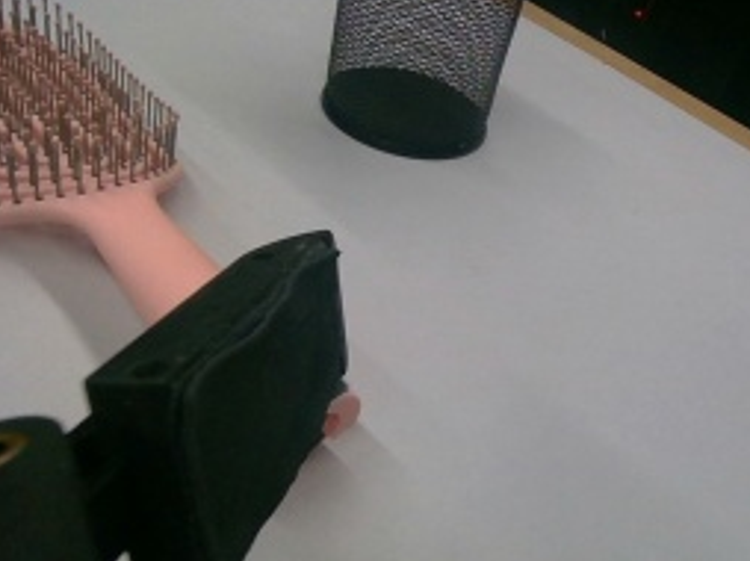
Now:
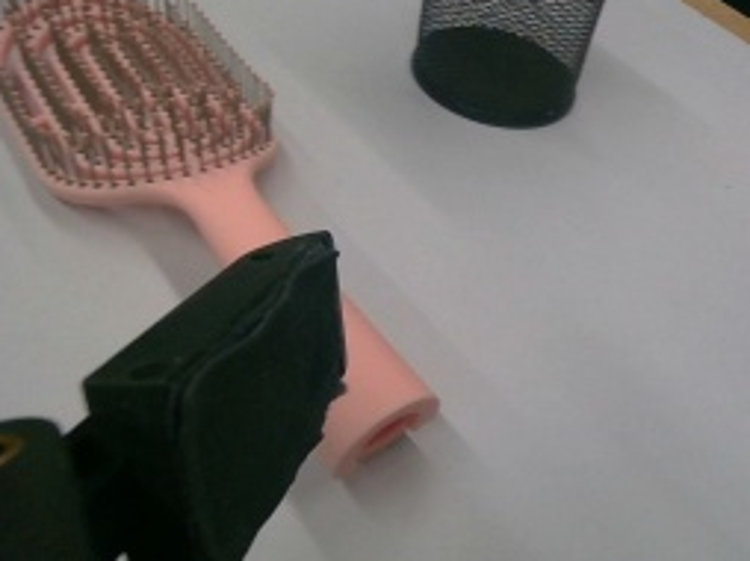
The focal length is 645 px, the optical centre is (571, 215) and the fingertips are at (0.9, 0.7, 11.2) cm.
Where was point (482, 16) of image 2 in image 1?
[393, 57]
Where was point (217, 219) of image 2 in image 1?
[119, 237]
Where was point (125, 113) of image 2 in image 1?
[10, 136]
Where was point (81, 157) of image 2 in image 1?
out of view
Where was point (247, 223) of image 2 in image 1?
[154, 241]
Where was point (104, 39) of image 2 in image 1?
out of view
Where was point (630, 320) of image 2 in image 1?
[552, 333]
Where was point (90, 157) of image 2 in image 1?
out of view
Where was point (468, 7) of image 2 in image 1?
[378, 48]
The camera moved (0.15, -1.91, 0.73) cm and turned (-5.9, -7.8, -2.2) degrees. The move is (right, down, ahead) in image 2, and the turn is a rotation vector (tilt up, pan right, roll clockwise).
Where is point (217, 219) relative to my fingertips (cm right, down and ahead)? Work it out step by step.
Match in image 1: (119, 237)
Lens distortion: small
With the camera's turn undone = (119, 237) rotated by (5.9, 7.8, 2.2) degrees = (239, 157)
Shift in y = 157 - 219 = -62 px
Pixels from centre = 157 - 215 = -58 px
Depth = (focal length · move down - pixels from centre · move ahead) / shift = (645 · (-1.91) - (-58) · 0.73) / (-62) = (-1231.95 - (-42.34)) / (-62) = -1189.61 / (-62) = 19.2 cm
Right of the camera = (x - centre x) · depth / focal length = (217 - 571) · 19.2 / 645 = -10.5 cm
Down from the camera = (y - centre y) · depth / focal length = (219 - 215) · 19.2 / 645 = 0.1 cm
From the fingertips = (right, down, depth) - fingertips = (-10.5, 0.1, 19.2) - (0.9, 0.7, 11.2) = (-11.4, -0.6, 8.0) cm
Is that point where the fingertips would close? no
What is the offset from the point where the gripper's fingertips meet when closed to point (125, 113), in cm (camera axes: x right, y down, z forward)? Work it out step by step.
Match in image 1: (10, 136)
Lens distortion: small
With the camera's turn undone = (10, 136) rotated by (5.9, 7.8, 2.2) degrees = (145, 60)
Shift in y = 60 - 113 = -53 px
Pixels from centre = 60 - 215 = -155 px
Depth = (focal length · move down - pixels from centre · move ahead) / shift = (645 · (-1.91) - (-155) · 0.73) / (-53) = (-1231.95 - (-113.15)) / (-53) = -1118.8 / (-53) = 21.1 cm
Right of the camera ≈ -14.8 cm
Down from the camera ≈ -3.4 cm
From the fingertips = (right, down, depth) - fingertips = (-14.8, -3.4, 21.1) - (0.9, 0.7, 11.2) = (-15.7, -4.1, 9.9) cm
Is that point where the fingertips would close? no
